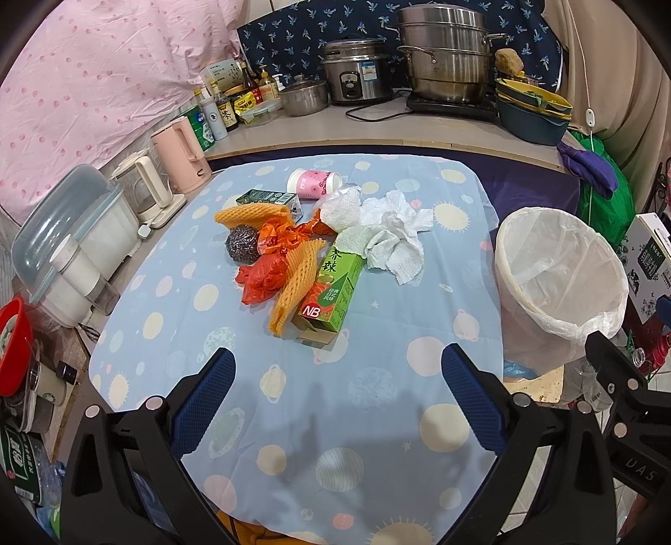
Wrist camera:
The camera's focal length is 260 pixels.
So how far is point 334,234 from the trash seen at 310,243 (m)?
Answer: 0.080
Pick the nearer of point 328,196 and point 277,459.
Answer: point 277,459
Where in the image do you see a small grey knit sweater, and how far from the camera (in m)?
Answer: no small grey knit sweater in view
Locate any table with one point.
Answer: 440,294
